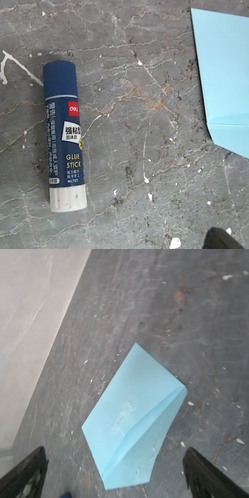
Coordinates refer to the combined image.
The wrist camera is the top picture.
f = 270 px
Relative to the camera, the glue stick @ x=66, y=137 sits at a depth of 18.3 centimeters.
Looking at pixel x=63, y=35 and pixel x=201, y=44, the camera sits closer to pixel x=63, y=35.
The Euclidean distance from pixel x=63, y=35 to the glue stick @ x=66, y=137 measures 8.6 centimeters.
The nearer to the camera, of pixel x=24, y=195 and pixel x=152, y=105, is pixel x=24, y=195.
